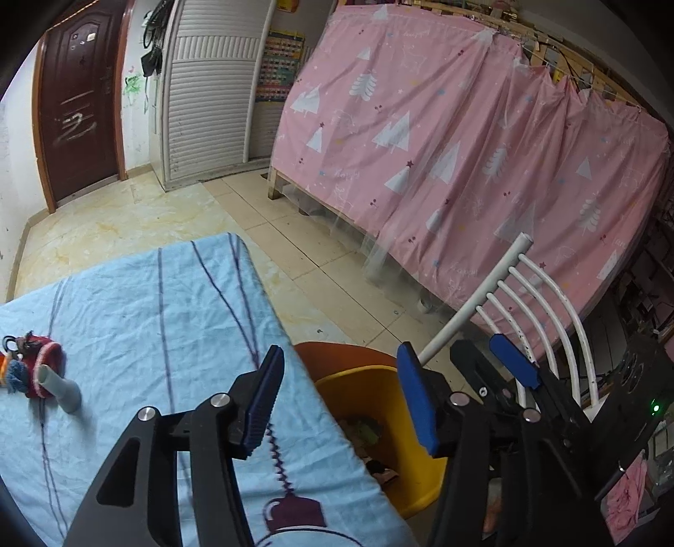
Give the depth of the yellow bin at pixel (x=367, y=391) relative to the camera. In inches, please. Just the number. 16.0
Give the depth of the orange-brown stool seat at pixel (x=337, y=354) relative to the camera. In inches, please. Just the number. 24.8
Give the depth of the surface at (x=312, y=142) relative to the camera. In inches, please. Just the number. 52.8
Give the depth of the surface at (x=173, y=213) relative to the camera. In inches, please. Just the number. 57.2
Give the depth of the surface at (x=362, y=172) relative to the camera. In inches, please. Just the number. 49.0
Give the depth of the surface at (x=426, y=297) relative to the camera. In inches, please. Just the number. 50.3
